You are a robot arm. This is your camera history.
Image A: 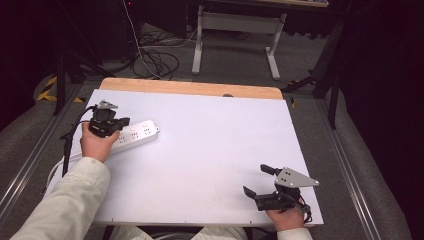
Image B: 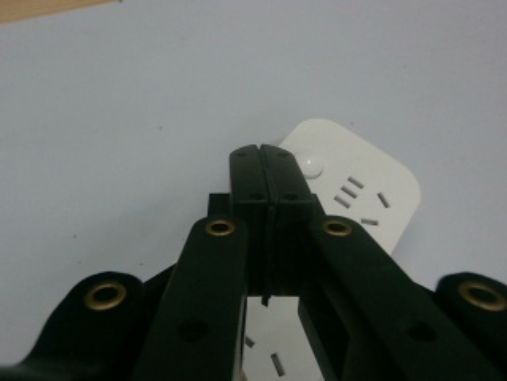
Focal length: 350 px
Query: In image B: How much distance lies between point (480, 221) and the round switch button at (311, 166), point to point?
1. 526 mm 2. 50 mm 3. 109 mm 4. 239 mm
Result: 3.
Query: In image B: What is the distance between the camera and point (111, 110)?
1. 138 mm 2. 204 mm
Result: 2.
